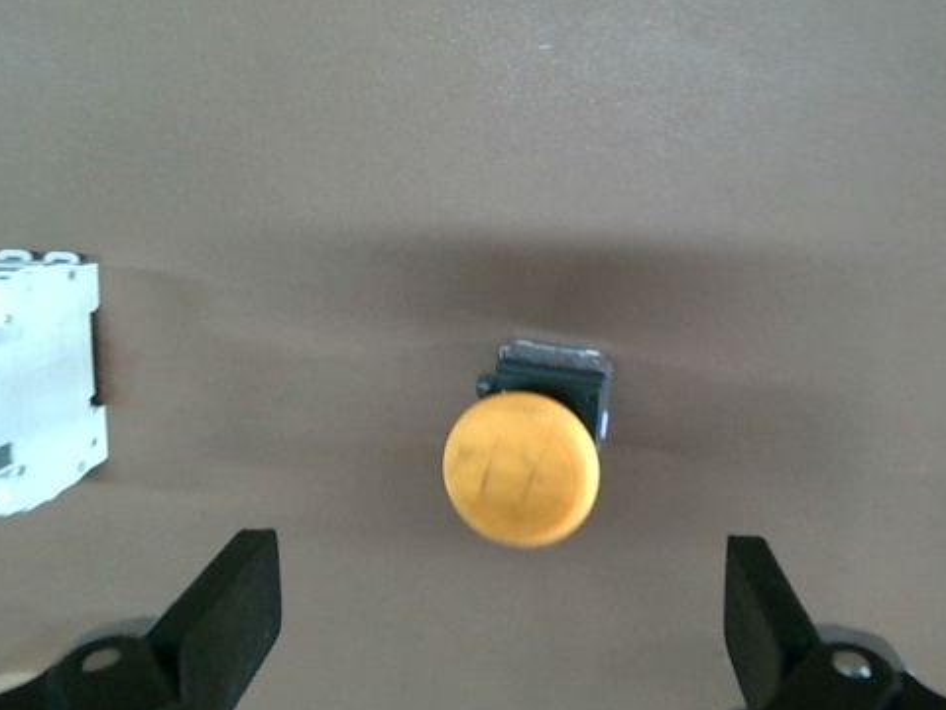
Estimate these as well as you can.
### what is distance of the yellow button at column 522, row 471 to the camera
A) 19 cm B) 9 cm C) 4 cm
A)

